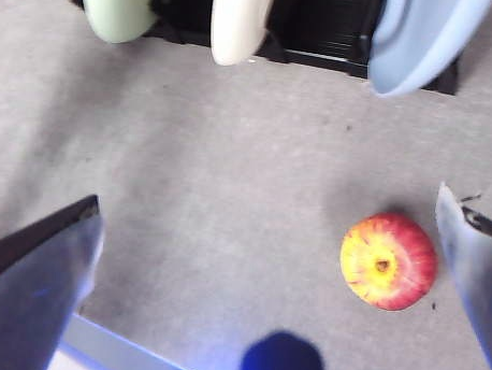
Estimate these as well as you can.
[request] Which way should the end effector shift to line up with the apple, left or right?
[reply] right
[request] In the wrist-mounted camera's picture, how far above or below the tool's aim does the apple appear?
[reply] down: 5.9 inches
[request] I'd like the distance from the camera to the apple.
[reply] 14.0 inches
